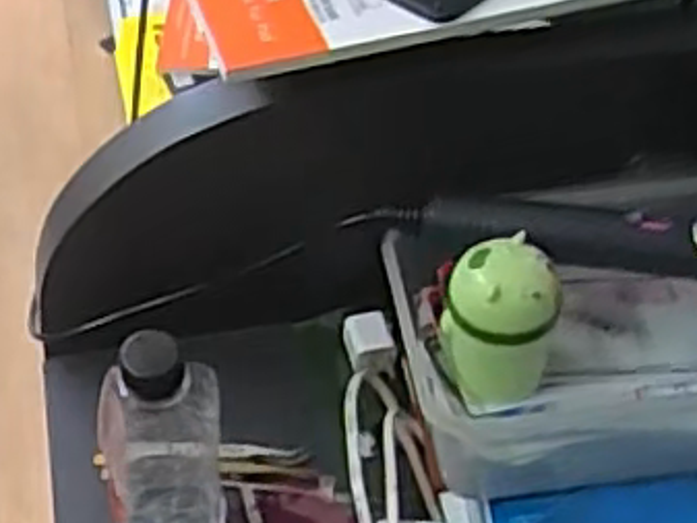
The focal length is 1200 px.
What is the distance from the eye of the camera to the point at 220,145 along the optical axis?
652 mm

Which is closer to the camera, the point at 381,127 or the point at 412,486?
the point at 381,127

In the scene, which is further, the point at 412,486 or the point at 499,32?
the point at 412,486

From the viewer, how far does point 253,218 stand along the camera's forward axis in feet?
2.25

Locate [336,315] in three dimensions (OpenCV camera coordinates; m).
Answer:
(-0.008, 0.035, 0.778)

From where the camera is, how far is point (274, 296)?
2.444 feet

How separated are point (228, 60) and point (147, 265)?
15.8cm

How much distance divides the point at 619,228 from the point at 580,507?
14.7cm

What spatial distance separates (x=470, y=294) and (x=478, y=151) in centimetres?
12.2

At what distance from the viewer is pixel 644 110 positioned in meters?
0.69

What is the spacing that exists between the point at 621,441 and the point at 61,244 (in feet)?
1.08

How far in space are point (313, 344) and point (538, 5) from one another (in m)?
0.27

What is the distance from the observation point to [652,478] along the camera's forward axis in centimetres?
64.7

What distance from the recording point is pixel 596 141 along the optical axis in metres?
0.70

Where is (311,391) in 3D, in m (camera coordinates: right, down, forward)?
(-0.025, 0.086, 0.795)

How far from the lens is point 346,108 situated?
64.6 cm

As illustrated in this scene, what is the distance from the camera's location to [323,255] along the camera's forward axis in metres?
0.70

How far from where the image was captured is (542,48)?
26.12 inches

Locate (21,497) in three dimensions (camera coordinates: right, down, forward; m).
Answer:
(-0.426, 0.308, 1.541)

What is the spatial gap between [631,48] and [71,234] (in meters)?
0.33
